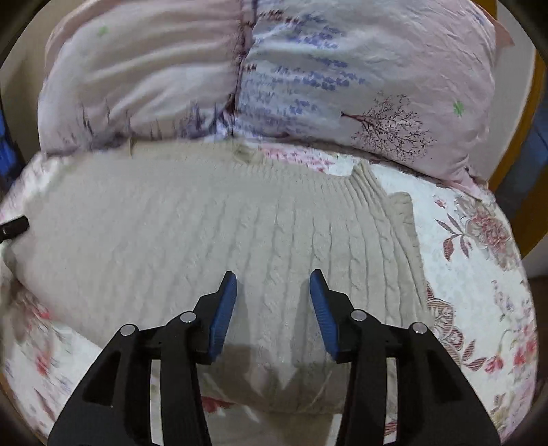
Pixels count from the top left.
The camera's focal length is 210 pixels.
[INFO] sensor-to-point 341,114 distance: 23.6 cm
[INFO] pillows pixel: 308,75
